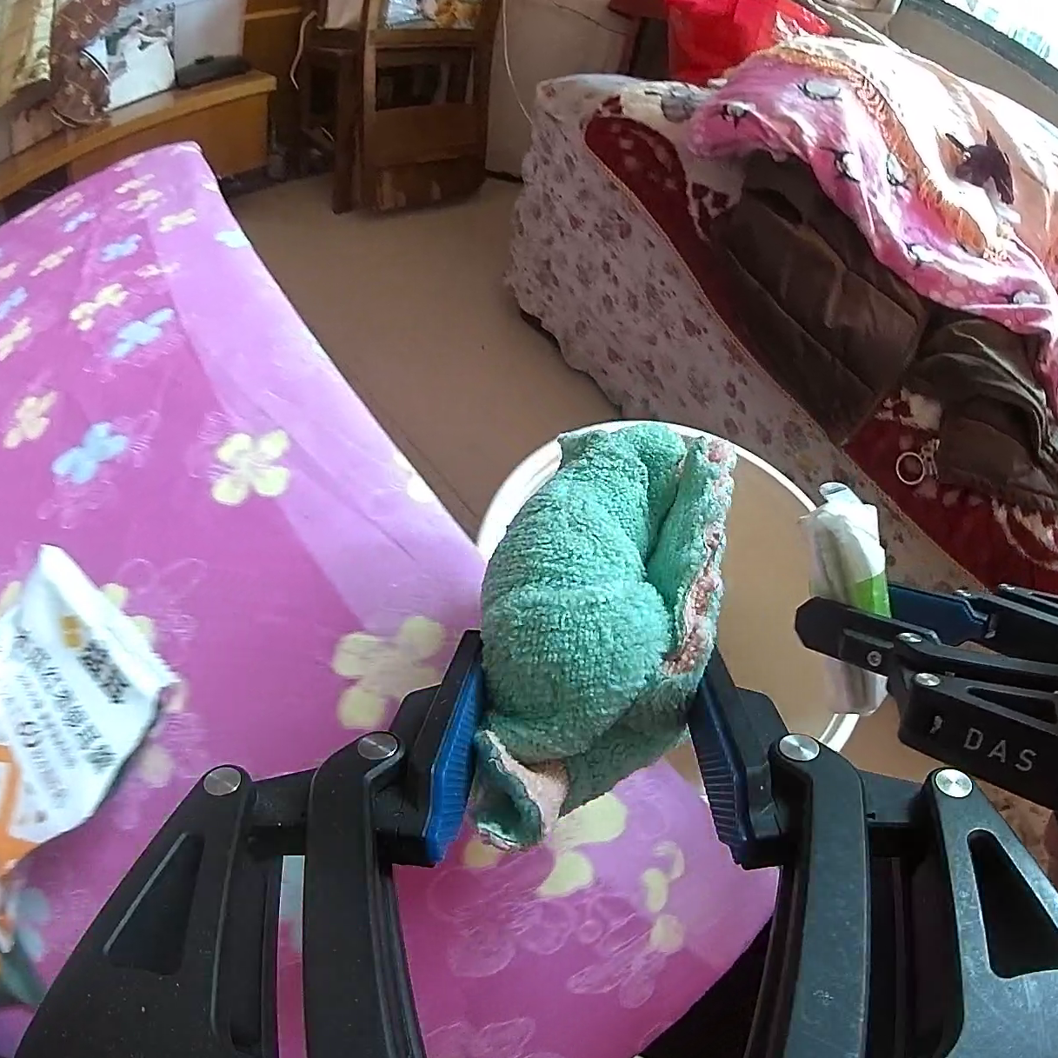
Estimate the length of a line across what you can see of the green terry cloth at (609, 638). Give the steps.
Actual span ~ 4.8 cm
Edges: (480, 626), (713, 649)
Apparent span = sqrt((713 - 480)**2 + (649 - 626)**2) = 234 px
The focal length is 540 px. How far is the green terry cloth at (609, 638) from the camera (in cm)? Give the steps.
Distance = focal length * actual span / apparent span = 540 * 4.8 / 234 = 11.1 cm
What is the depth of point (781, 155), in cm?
43.9
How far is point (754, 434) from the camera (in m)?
0.66
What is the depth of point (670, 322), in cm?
68.4
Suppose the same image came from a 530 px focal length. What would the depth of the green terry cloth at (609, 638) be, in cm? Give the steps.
Distance = focal length * actual span / apparent span = 530 * 4.8 / 234 = 10.9 cm
